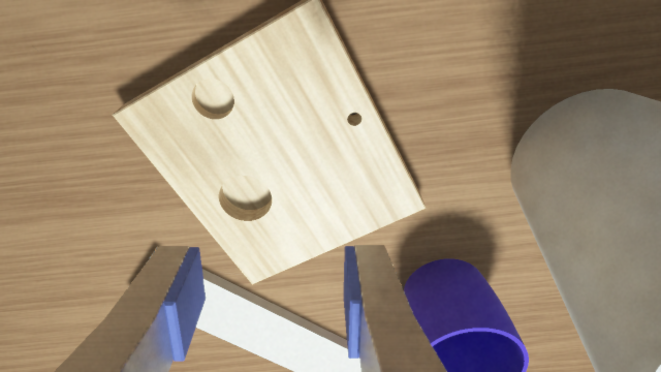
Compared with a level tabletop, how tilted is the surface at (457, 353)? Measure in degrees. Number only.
85

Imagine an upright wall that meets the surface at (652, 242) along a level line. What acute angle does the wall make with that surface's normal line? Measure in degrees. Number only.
83

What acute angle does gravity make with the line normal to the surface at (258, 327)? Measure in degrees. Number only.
0

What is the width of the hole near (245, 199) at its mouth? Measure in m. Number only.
0.022

